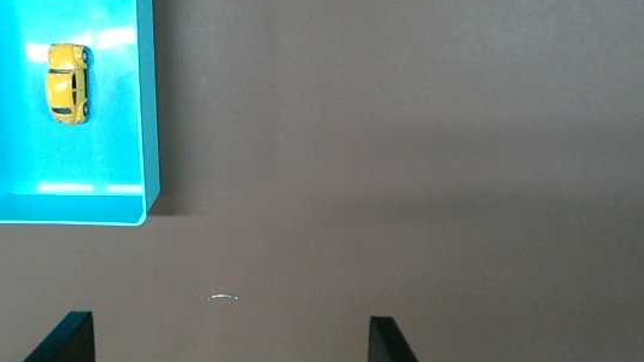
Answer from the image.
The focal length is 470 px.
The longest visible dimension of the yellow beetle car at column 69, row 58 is 0.102 m.
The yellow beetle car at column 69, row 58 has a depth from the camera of 0.597 m.
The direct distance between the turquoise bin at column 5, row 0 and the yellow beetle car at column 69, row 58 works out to 0.123 m.
